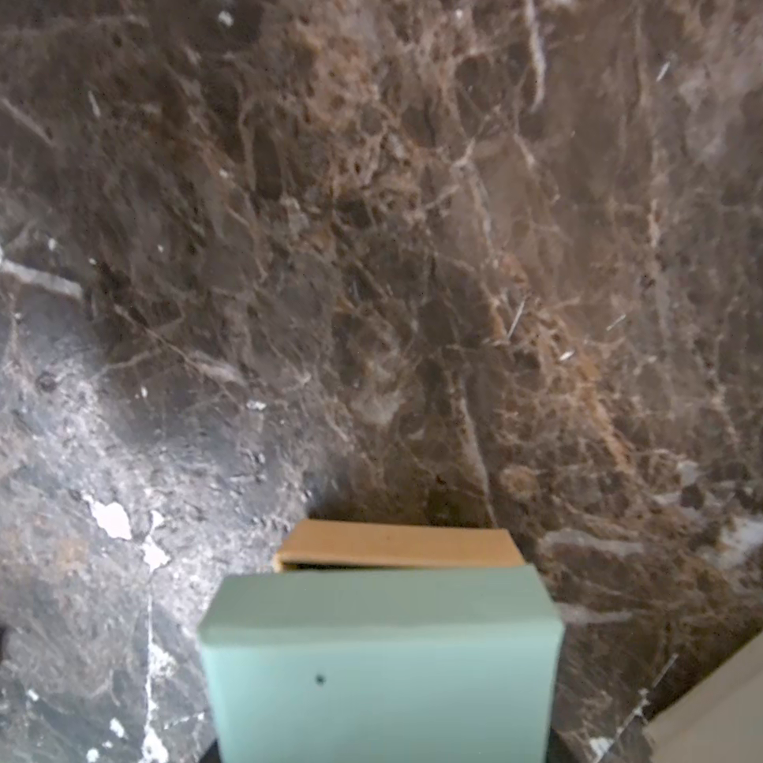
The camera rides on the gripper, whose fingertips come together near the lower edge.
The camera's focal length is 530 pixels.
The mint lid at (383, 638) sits 3.7 cm from the gripper's fingertips.
